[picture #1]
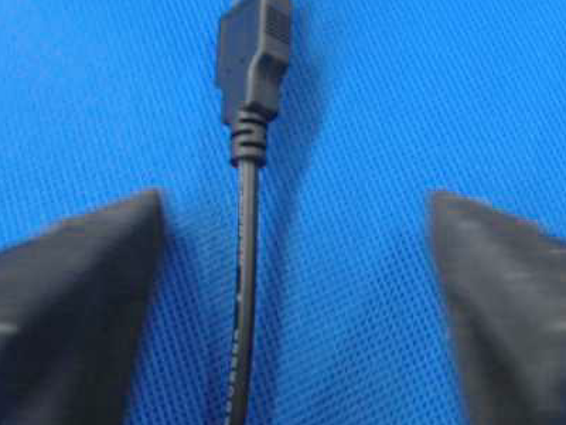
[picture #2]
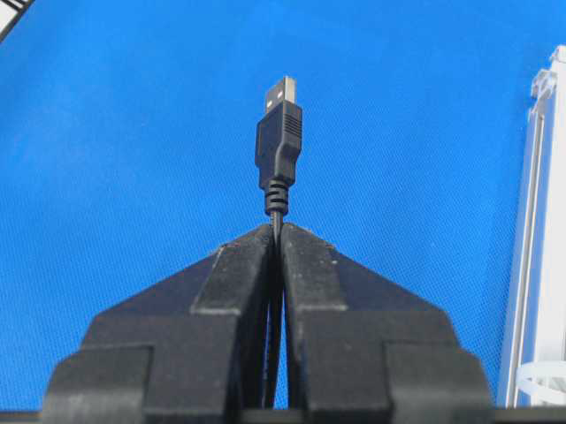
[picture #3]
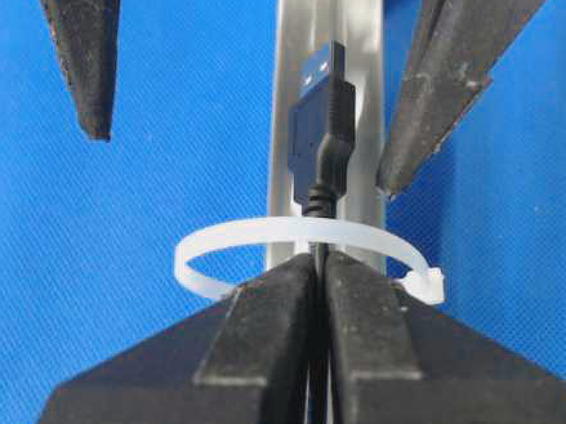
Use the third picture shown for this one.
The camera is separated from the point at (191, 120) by 25.6 cm.
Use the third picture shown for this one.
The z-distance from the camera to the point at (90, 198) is 24.4 cm.
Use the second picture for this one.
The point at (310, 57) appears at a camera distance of 30.2 cm.
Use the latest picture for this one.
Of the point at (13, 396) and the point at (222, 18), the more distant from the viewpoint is the point at (222, 18).
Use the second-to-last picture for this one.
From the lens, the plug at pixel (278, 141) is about 16.4 cm away.
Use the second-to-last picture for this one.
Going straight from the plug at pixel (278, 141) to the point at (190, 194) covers 10.7 cm.
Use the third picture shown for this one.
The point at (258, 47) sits 27.0 cm from the camera.
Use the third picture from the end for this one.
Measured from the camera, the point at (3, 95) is 16.4 cm away.
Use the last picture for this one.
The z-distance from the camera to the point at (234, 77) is 26.4 cm.
